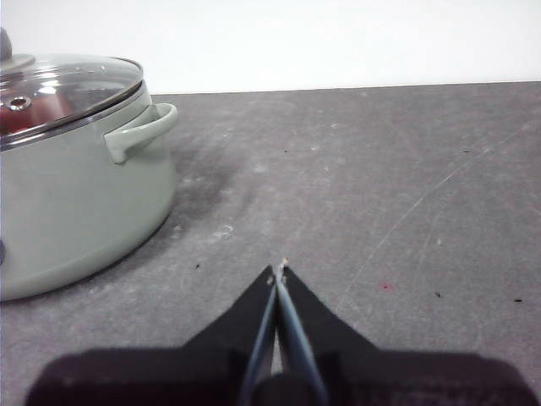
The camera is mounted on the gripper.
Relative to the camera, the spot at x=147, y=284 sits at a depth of 322 mm.
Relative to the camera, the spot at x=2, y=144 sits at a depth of 247 mm.
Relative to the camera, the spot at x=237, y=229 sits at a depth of 377 mm.
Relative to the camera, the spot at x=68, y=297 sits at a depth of 318 mm.
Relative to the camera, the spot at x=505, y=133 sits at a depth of 498 mm.
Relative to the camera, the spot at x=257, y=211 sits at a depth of 400 mm.
